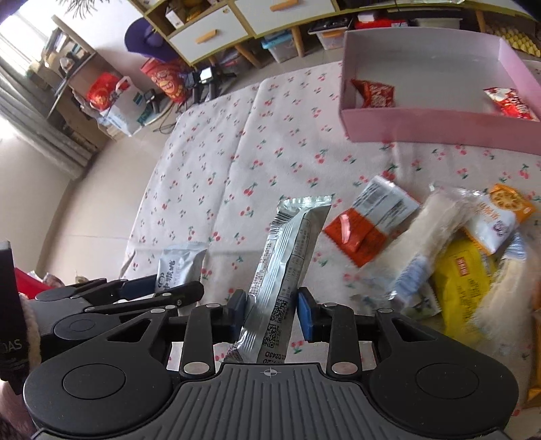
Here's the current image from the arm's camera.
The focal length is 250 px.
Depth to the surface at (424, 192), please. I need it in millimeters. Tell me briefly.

The surface at (424, 192) lies at roughly 191 mm from the camera.

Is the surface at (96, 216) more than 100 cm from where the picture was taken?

Yep.

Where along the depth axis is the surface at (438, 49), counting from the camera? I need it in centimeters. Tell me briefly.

Seen from the camera, the surface at (438, 49) lies at a depth of 23.0 cm.

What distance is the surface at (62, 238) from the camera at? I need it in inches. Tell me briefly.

The surface at (62, 238) lies at roughly 66.0 in from the camera.

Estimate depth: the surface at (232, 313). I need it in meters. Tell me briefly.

The camera sees the surface at (232, 313) at a depth of 0.096 m.

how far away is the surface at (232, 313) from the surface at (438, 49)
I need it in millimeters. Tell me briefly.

The real-world distance between the surface at (438, 49) and the surface at (232, 313) is approximately 413 mm.

